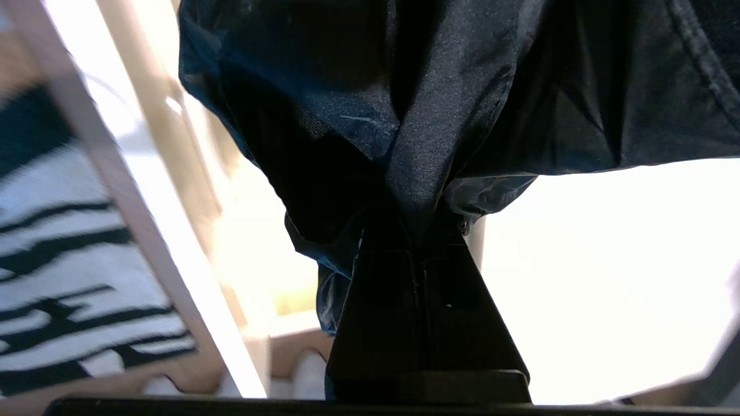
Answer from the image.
Question: What distance separates point (165,134) from the camera? I need it in millimeters. A rough figure will do. Return JSON.
Answer: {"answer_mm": 200}

Question: Which is further off, point (576,365) or point (152,361)? Return JSON.
Answer: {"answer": "point (152,361)"}

Question: which is nearer, point (589,357) or point (95,190)
Return JSON.
Answer: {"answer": "point (589,357)"}

Question: Tell me the distance from the viewpoint to point (644,312). I need it in millimeters. A rough figure will do. Return JSON.
Answer: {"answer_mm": 365}

Question: How far back from the lens is point (59,309)? I need it in millimeters. A rough figure will do. Return JSON.
Answer: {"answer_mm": 690}

